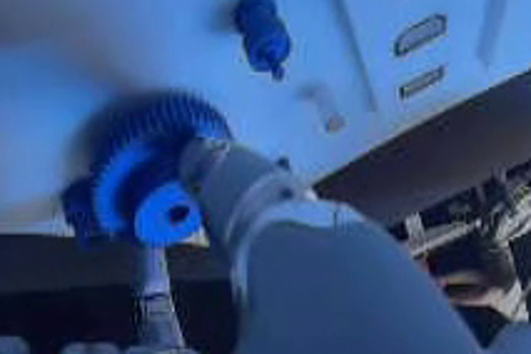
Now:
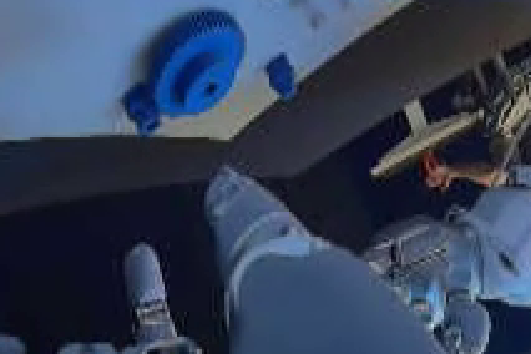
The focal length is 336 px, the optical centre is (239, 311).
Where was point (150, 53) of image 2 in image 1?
[92, 141]
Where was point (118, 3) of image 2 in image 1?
[29, 65]
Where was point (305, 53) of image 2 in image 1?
[311, 160]
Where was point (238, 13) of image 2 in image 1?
[220, 100]
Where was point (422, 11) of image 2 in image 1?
[452, 122]
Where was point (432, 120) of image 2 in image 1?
[428, 227]
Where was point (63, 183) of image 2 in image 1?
[4, 274]
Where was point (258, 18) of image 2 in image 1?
[251, 109]
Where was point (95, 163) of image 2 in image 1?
[42, 258]
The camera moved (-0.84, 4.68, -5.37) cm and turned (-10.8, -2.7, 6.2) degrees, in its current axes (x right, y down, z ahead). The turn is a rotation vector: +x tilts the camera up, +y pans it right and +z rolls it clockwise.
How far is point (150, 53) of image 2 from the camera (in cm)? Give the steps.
Same point in image 1: (92, 141)
Lens distortion: too large to triangulate
Depth ≈ 16.3 cm
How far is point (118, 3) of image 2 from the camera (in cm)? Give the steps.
Same point in image 1: (29, 65)
Lens distortion: too large to triangulate
Depth ≈ 11.9 cm
